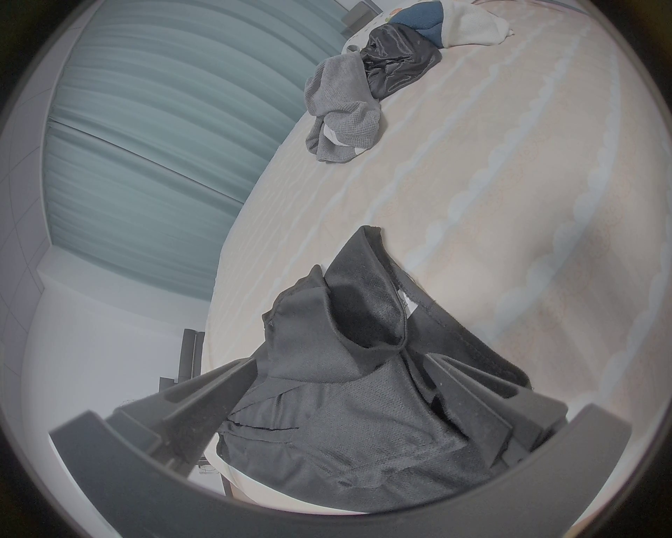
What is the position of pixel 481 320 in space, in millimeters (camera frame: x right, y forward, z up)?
(89, 91, -31)

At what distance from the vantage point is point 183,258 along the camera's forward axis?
160.5 centimetres

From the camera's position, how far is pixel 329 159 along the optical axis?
0.881 ft

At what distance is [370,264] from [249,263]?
0.434m

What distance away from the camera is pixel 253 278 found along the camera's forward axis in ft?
1.362

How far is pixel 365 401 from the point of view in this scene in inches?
4.66

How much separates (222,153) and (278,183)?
1.012 meters

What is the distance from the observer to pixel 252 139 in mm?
1073

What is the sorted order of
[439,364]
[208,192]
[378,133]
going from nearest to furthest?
[439,364] → [378,133] → [208,192]

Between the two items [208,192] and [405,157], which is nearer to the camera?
[405,157]

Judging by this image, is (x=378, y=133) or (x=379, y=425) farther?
(x=378, y=133)

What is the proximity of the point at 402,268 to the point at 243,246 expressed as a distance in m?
0.651

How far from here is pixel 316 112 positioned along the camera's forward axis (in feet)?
0.883

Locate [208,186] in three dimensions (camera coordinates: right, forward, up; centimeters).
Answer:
(-103.4, 121.3, 67.1)

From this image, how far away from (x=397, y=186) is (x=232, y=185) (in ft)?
5.055

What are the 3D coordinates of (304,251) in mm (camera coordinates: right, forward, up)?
(-46, 267, 27)

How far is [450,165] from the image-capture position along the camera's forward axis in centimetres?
13.2

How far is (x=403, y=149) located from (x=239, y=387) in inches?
10.04

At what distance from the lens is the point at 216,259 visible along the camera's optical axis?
1741 mm

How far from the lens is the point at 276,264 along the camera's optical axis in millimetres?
333

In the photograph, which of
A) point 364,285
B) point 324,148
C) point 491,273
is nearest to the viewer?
point 491,273

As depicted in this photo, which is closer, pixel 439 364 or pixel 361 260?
pixel 439 364

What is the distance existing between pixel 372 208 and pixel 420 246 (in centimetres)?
7.4
